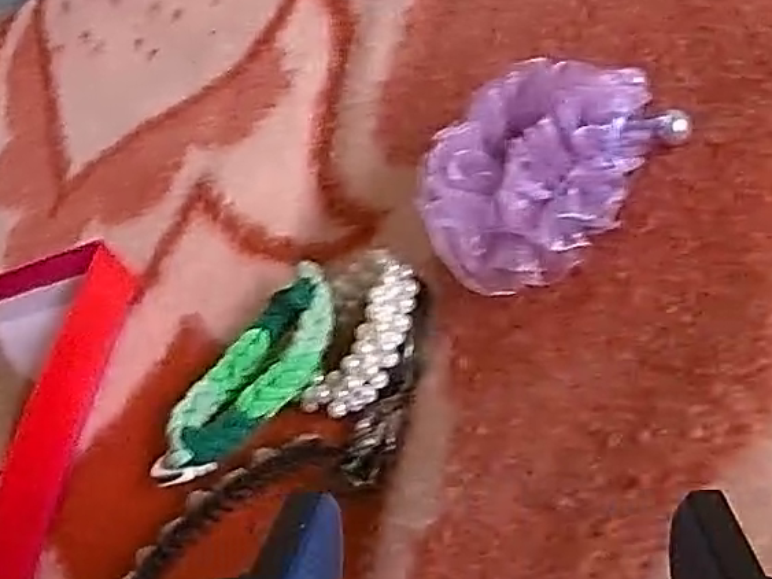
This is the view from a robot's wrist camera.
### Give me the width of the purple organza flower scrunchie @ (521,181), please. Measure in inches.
I'd put it at 3.2 inches.

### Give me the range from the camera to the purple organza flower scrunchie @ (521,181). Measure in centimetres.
Looks like 24.3 centimetres.

